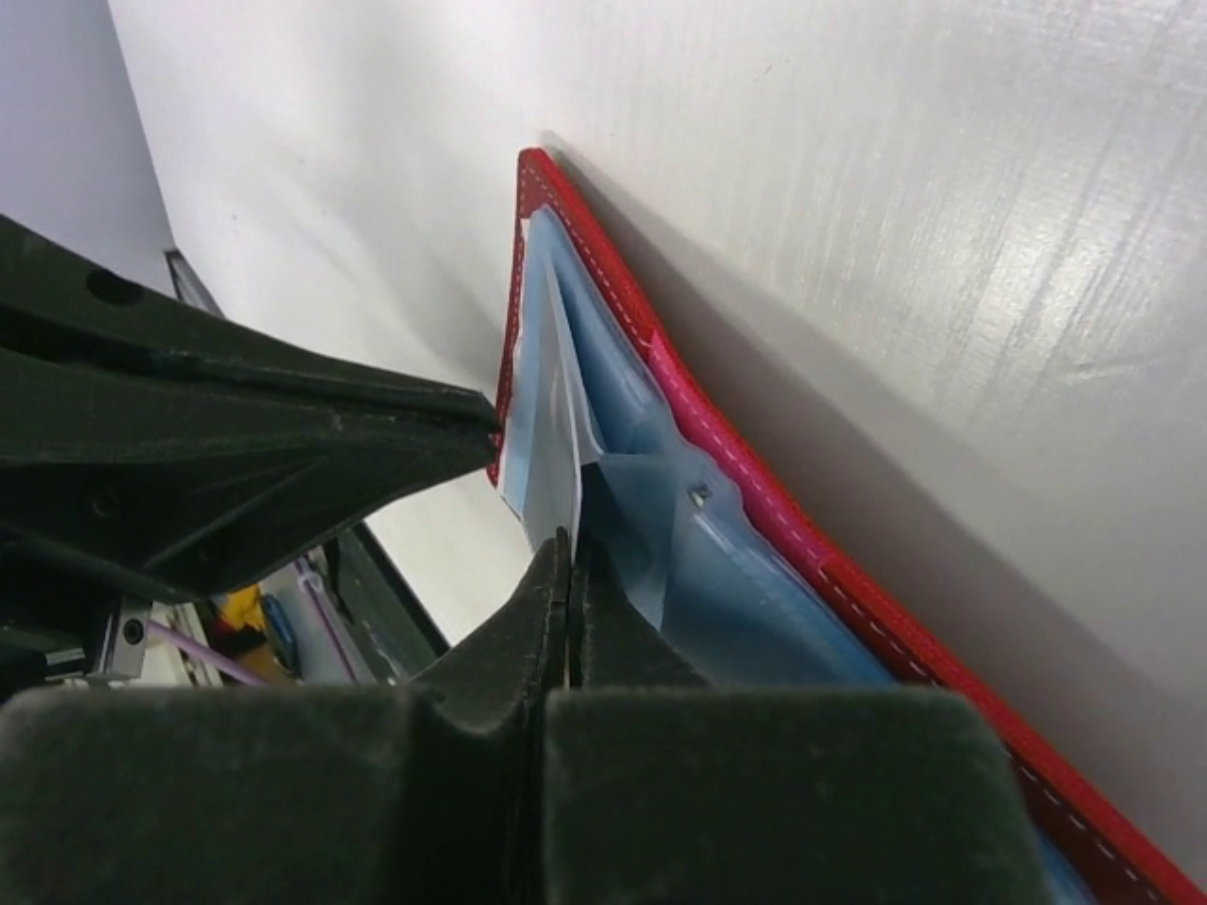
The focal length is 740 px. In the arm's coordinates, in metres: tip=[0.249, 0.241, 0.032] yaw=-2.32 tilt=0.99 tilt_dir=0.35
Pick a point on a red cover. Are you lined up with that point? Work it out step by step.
Red cover: pixel (1121, 866)
Going straight down, the gripper lands at: (655, 521)
Offset right in the picture ≈ 0.095 m
Offset up in the picture ≈ 0.008 m (measured in the arm's xy plane; from this camera angle, the point appears below the landing spot)
Picture right, in the arm's axes = (cos(yaw), sin(yaw)) = (cos(-2.32), sin(-2.32)) = (-0.681, -0.732)
Picture up, in the arm's axes = (-sin(yaw), cos(yaw)) = (0.732, -0.681)
Move = offset right × picture right + offset up × picture up = 0.095 × (-0.681, -0.732) + 0.008 × (0.732, -0.681) = (-0.059, -0.075) m
New position = tip + move = (0.249, 0.241) + (-0.059, -0.075) = (0.190, 0.166) m
Distance to move = √((-0.059)² + (-0.075)²) = 0.095 m
Lined up (within 0.02 m)? 0.095 ≥ 0.02, so no
